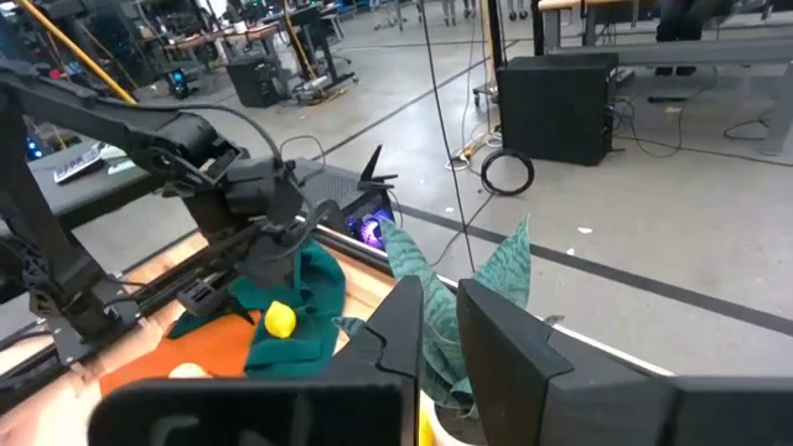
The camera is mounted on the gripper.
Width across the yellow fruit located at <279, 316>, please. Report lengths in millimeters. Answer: About 47 mm.
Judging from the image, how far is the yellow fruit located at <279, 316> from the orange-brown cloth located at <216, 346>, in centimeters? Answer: About 10.8 cm.
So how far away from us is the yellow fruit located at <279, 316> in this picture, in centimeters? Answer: The depth is 57.9 cm.
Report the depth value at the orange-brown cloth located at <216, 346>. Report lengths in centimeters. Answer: Roughly 59.0 cm from the viewpoint.
